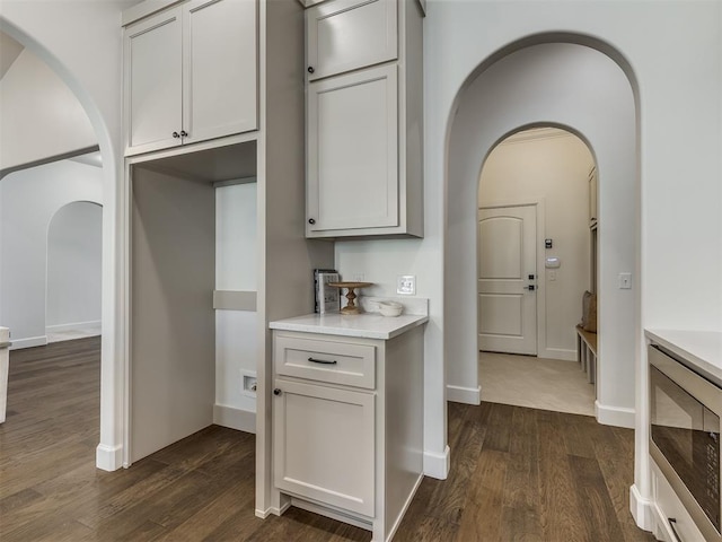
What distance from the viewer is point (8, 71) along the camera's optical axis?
3111 millimetres

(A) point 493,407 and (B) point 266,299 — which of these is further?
(A) point 493,407

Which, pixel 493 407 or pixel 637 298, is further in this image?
pixel 493 407

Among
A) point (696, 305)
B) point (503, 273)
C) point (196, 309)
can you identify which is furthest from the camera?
point (503, 273)

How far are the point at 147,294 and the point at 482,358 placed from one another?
3958 mm

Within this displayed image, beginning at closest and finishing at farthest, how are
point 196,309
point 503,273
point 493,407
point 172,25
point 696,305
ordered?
point 696,305
point 172,25
point 196,309
point 493,407
point 503,273

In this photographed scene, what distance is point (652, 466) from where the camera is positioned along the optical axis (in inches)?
62.8

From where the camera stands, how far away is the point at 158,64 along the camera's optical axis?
2064 millimetres

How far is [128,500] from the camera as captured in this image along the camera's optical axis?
1.84m

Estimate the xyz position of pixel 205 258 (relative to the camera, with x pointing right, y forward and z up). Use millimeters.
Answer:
(-1136, 2695, 95)

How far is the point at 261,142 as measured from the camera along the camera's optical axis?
1743 mm

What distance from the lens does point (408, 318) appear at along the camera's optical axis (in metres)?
1.92

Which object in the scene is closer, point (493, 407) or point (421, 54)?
point (421, 54)

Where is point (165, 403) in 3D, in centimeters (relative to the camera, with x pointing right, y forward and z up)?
(-128, 240, -87)

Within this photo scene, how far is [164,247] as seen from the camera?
2393 mm

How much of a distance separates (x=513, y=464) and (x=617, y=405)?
1.18 meters

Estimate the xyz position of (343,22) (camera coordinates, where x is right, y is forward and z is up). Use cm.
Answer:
(-9, 195, 132)

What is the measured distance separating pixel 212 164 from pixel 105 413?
5.26 ft

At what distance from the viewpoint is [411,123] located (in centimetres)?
191

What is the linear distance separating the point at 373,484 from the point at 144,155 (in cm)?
211

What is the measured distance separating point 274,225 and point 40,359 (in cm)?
475

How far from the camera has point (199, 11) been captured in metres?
1.93

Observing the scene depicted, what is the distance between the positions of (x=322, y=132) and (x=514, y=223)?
374 centimetres
